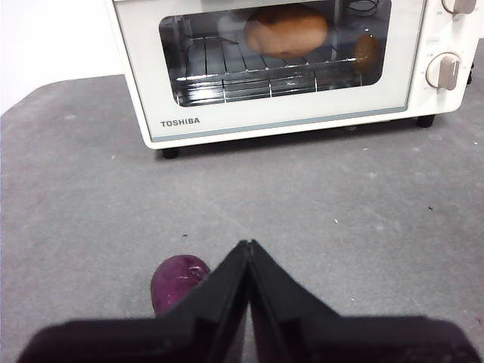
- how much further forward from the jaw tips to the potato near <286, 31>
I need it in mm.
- Approximately 259 mm.
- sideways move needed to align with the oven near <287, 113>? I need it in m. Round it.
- Around 0.04 m to the right.
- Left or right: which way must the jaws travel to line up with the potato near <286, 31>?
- Going by the photo, right.
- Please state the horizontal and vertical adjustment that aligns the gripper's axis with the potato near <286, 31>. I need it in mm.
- The gripper should go 37 mm to the right and 91 mm up.
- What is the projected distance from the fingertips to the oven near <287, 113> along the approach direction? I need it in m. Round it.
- 0.28 m ahead.
